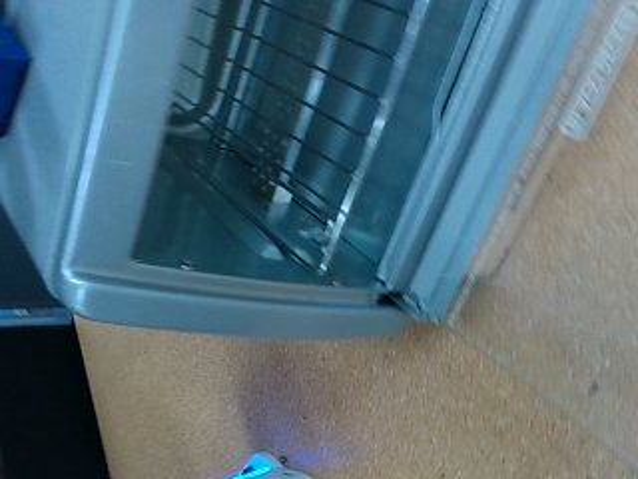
Is the spot at pixel (60, 42) in front of the spot at pixel (601, 338), as seen from the camera? yes
Camera distance of the spot at pixel (60, 102) in m? Answer in a sentence. The spot at pixel (60, 102) sits about 0.239 m away.
Tell me the distance between the spot at pixel (603, 246) and the spot at pixel (515, 390). Use m. Tell me briefly. approx 0.099 m
